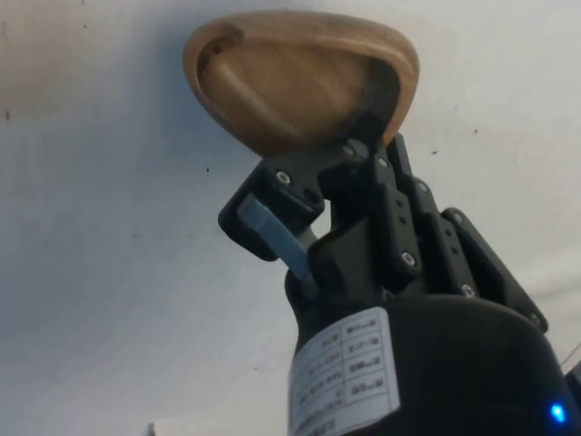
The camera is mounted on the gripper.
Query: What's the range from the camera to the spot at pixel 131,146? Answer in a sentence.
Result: From the lens, the spot at pixel 131,146 is about 301 mm away.
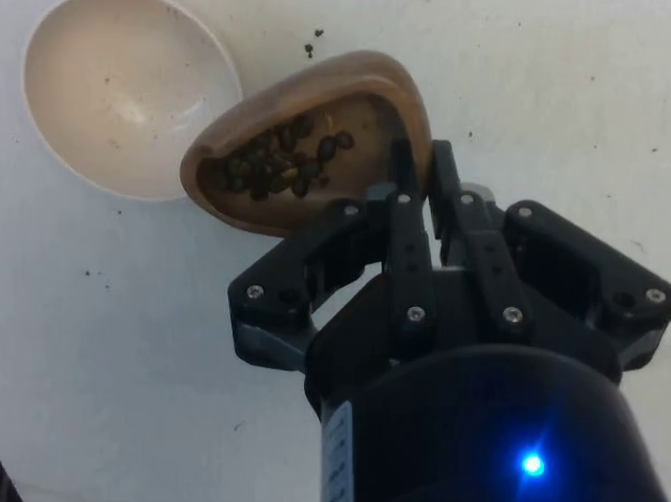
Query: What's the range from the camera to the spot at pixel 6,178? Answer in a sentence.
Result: From the lens, the spot at pixel 6,178 is about 441 mm away.
